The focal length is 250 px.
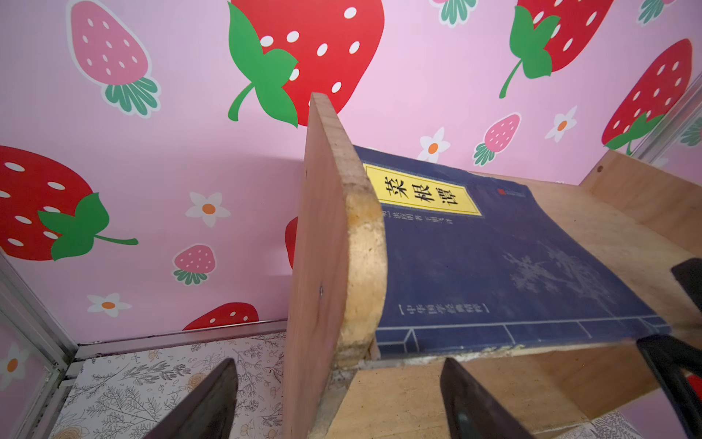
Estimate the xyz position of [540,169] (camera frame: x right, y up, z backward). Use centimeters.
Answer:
(43.6, 12.5, -53.4)

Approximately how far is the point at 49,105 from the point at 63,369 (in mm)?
437

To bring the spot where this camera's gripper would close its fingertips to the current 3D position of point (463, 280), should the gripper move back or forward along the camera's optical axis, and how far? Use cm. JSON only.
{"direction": "forward", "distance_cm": 3.6}

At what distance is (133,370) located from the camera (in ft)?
1.47

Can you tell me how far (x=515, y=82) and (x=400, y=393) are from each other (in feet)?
1.56

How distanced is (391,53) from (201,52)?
0.771ft

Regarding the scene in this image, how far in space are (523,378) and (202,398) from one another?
1.433ft

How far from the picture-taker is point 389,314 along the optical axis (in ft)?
0.34

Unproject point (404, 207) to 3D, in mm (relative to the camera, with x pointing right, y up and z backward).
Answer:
(41, 14, -156)

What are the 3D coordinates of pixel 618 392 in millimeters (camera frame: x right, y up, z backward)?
(342, -183, -299)

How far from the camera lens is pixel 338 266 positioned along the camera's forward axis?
3.84 inches

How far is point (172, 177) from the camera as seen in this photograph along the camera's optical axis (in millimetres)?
350

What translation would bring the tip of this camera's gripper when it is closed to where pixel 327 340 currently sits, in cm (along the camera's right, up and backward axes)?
(-0.5, 0.5, -1.6)

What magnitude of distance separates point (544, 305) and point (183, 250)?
1.570ft

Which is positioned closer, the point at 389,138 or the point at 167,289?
the point at 389,138

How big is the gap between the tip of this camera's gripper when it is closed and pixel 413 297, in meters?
0.05

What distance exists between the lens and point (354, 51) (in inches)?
12.49

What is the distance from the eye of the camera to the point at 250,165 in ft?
1.21

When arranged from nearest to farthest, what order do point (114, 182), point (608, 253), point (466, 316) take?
point (466, 316) → point (608, 253) → point (114, 182)

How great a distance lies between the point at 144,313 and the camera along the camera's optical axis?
0.48 meters

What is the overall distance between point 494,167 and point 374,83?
12.44 inches

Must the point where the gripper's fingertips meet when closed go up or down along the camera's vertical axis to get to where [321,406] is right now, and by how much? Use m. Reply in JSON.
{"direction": "down", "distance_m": 0.034}

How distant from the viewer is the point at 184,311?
504 millimetres

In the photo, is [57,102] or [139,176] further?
[139,176]

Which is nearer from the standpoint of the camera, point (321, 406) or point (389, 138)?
point (321, 406)

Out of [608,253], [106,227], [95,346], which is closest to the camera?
[608,253]

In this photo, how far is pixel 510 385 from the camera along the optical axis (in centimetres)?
33.8
